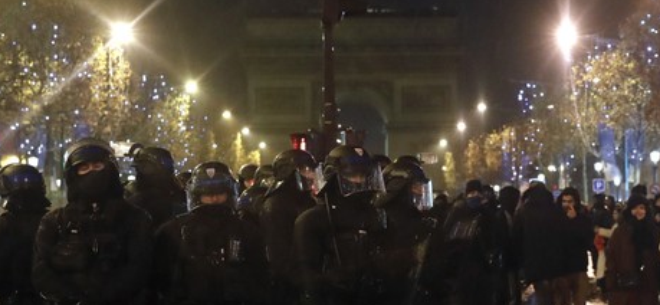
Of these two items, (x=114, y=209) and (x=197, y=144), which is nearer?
(x=114, y=209)

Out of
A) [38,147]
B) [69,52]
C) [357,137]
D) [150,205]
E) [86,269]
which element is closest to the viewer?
[86,269]

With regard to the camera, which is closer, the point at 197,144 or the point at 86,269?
the point at 86,269

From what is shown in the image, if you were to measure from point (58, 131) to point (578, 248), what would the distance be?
33.9m

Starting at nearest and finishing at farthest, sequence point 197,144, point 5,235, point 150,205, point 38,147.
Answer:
1. point 5,235
2. point 150,205
3. point 38,147
4. point 197,144

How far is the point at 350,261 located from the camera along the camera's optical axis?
19.9 ft

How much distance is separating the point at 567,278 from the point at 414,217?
5573 mm

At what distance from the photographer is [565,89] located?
6775cm

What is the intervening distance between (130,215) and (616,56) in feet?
127

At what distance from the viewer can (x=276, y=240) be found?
7354 mm

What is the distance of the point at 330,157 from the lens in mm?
7640

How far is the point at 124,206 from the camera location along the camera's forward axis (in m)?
5.77

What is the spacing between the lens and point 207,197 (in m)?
6.29

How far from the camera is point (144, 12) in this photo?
64.8 m

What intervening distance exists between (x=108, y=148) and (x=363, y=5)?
7.71 metres

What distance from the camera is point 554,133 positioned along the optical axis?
6726 centimetres

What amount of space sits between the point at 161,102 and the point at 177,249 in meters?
53.7

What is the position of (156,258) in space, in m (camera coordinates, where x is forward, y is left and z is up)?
(6.08, 0.96, -0.58)

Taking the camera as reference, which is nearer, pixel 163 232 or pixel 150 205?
pixel 163 232

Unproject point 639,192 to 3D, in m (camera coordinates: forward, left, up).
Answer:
(10.94, -3.09, -0.40)

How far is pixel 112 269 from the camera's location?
18.4 ft

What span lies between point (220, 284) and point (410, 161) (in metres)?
2.23

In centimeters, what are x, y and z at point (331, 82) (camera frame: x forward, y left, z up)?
(1347, -2, 85)
